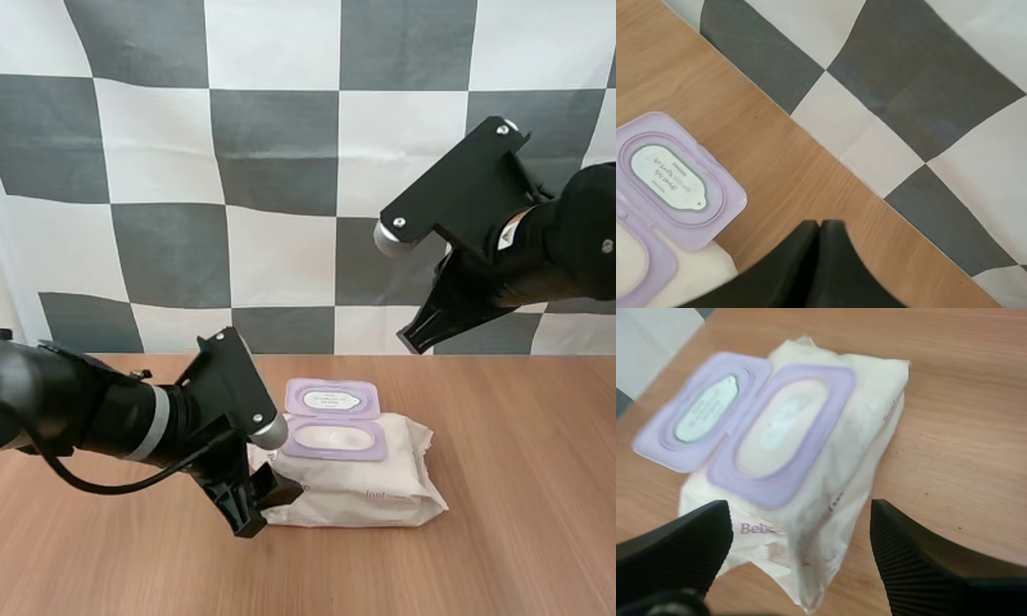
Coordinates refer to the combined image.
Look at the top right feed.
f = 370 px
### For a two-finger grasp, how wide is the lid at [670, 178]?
0.066 m

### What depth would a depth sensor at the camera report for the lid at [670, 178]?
0.286 m

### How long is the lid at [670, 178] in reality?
0.108 m

